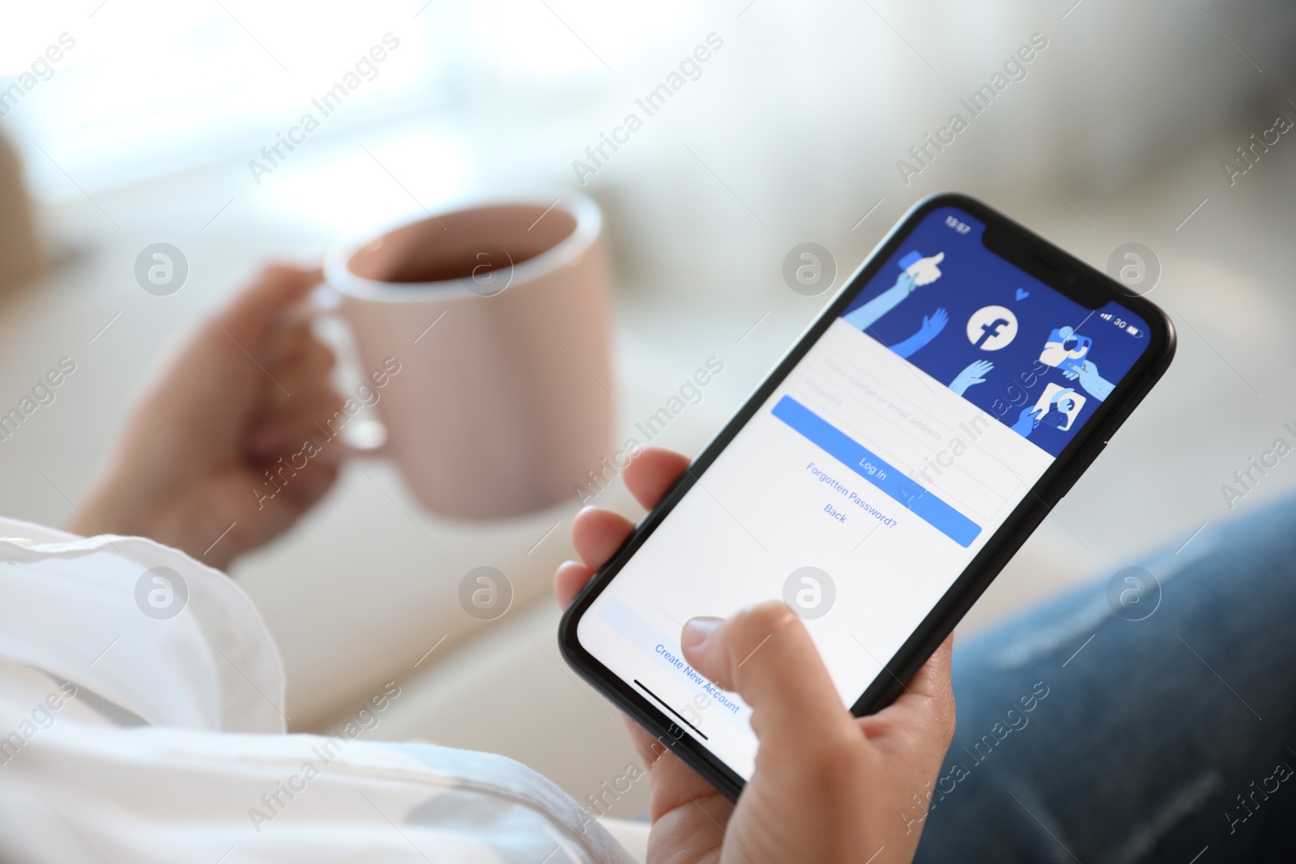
How wide does the hand have to open to take the smartphone at column 875, row 474? Roughly is fine.

Around 6 cm, I'd say.

